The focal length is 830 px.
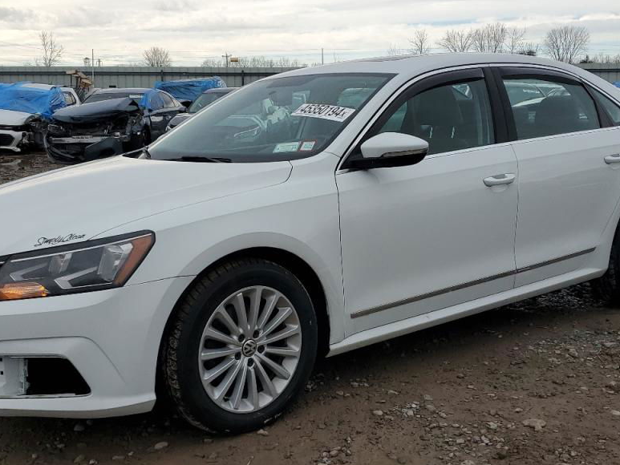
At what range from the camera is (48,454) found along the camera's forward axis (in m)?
3.50

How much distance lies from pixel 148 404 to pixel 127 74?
3659 centimetres

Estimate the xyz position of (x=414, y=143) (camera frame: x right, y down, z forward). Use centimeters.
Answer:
(48, -41, 383)

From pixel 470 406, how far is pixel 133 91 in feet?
61.0

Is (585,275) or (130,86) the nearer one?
(585,275)

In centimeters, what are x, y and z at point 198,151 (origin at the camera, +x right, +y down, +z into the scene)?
(-58, -42, 431)

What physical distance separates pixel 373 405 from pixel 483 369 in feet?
2.56

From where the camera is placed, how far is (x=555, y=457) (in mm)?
3393

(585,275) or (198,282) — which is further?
(585,275)

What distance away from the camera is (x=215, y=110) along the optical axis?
190 inches

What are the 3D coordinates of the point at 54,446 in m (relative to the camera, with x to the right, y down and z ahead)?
(-1.11, 0.93, 3.57)

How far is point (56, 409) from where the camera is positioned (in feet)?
10.6

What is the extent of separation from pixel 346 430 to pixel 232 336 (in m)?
0.69

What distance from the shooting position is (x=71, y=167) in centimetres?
463

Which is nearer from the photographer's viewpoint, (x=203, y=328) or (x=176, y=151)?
(x=203, y=328)

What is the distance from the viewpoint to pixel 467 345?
189 inches

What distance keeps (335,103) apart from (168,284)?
1476 mm

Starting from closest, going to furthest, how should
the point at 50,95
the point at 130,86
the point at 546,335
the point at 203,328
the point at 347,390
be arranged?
the point at 203,328 < the point at 347,390 < the point at 546,335 < the point at 50,95 < the point at 130,86

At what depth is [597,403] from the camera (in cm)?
395

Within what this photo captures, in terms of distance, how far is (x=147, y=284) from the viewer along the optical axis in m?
3.22

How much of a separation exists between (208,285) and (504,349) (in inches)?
82.2

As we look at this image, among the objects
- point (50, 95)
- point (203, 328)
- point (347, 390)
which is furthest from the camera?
point (50, 95)

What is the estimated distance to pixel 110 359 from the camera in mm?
3194
